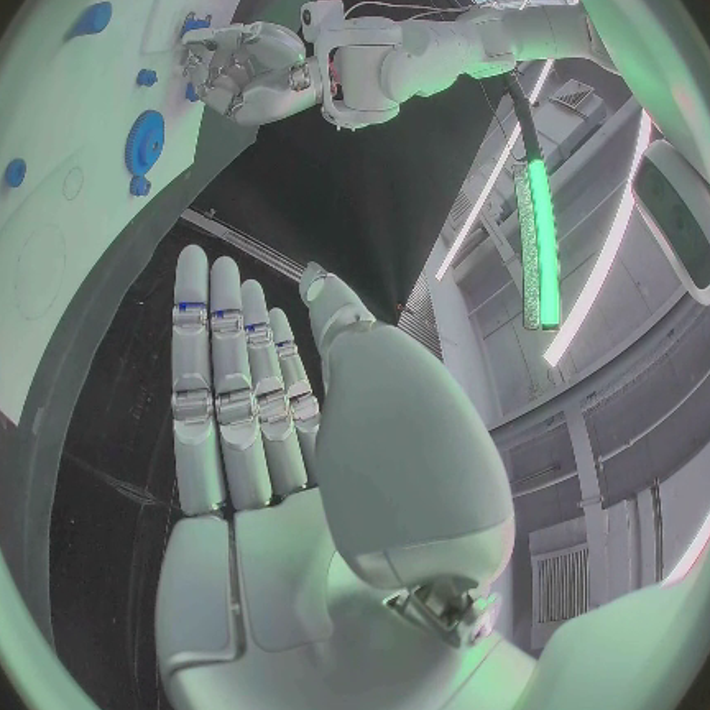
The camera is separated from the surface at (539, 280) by 44.8 cm.
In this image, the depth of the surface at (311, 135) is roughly 82.3 cm.
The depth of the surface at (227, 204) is 83.9 cm.
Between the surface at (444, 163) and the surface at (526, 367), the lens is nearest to the surface at (444, 163).
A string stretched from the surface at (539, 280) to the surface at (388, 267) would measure 96.5 cm.
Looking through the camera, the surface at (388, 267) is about 133.0 cm away.
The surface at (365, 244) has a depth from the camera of 120.7 cm.
